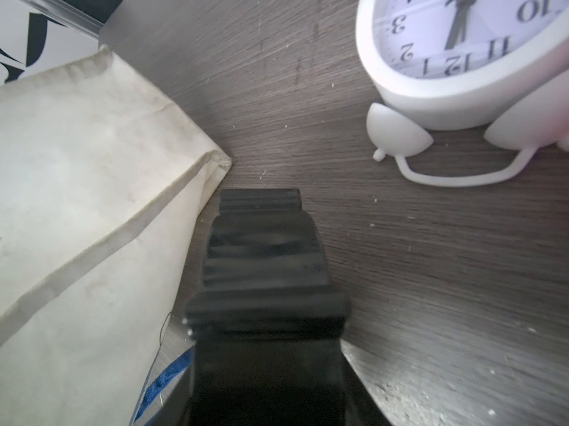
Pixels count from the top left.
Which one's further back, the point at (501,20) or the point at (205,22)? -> point at (205,22)
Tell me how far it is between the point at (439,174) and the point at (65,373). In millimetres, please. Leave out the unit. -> 213
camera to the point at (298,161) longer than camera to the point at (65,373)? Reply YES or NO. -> YES.
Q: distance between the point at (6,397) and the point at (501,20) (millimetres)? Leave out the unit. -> 239
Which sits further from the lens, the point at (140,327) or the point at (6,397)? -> point at (140,327)
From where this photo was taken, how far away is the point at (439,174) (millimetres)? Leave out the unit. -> 130
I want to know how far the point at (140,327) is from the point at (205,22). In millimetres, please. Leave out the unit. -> 304
